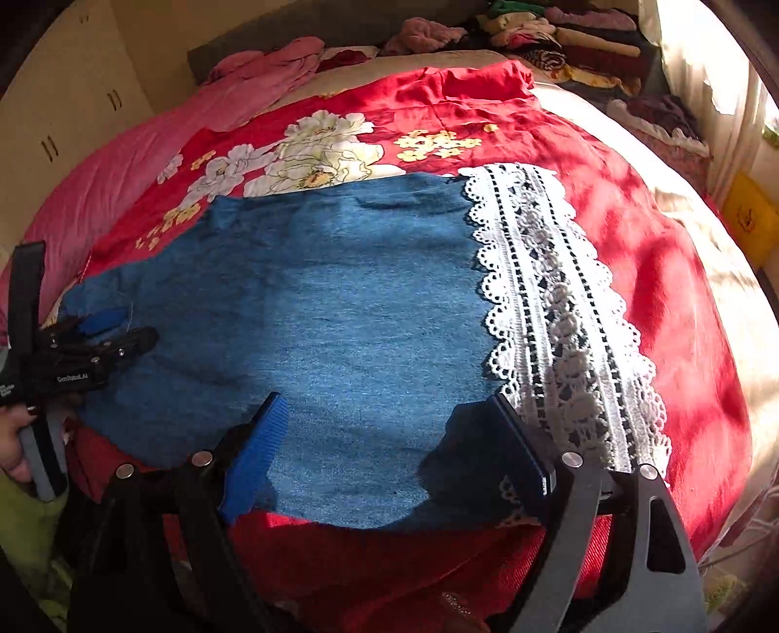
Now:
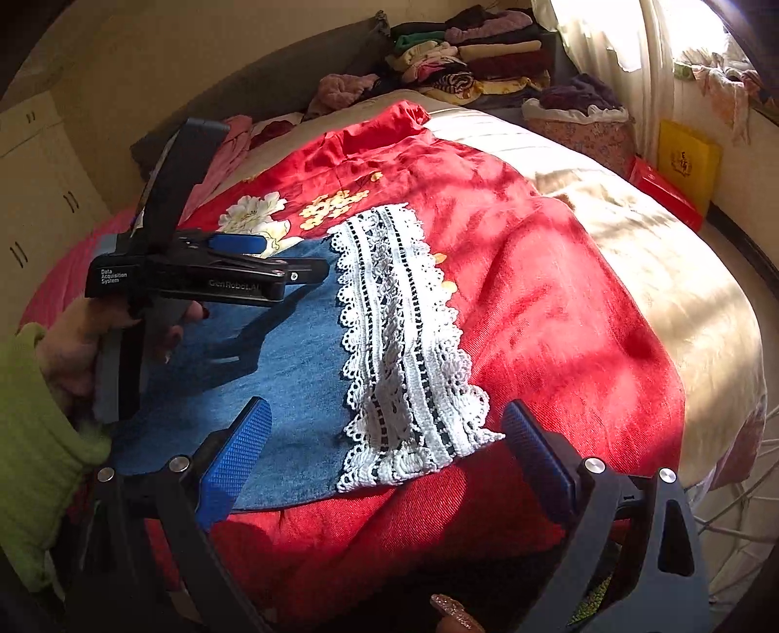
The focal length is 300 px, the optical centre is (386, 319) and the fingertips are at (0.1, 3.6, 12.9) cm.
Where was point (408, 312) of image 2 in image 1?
[587, 314]
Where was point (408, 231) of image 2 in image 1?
[561, 204]
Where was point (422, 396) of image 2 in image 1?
[623, 439]
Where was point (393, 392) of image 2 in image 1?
[579, 421]
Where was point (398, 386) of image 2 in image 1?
[592, 416]
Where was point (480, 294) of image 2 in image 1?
[633, 309]
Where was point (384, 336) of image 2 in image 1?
[552, 334]
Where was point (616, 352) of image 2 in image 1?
[717, 406]
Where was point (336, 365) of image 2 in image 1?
[473, 350]
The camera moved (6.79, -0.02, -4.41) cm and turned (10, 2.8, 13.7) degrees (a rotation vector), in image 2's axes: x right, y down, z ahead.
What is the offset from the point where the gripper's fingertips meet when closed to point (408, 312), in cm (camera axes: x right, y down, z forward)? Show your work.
Same point in image 1: (587, 314)
Lens distortion: too large to triangulate
Depth by eye ≈ 15.6 cm
Right of the camera = (x − centre x) × depth / focal length = (408 − 386) × 15.6 / 300 = 1.1 cm
Down from the camera = (y − centre y) × depth / focal length = (312 − 319) × 15.6 / 300 = -0.4 cm
From the fingertips = (right, down, depth) − fingertips = (1.1, -0.4, 15.6) − (0.1, 3.6, 12.9) = (1.0, -4.0, 2.7) cm
Is that point where the fingertips would close? no
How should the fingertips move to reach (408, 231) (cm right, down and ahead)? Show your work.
Same point in image 1: (561, 204)
Lens distortion: too large to triangulate
Depth by eye ≈ 21.5 cm
Right of the camera ≈ 1.6 cm
Down from the camera ≈ -6.6 cm
From the fingertips = (right, down, depth) − fingertips = (1.6, -6.6, 21.5) − (0.1, 3.6, 12.9) = (1.5, -10.2, 8.6) cm
Is that point where the fingertips would close? no
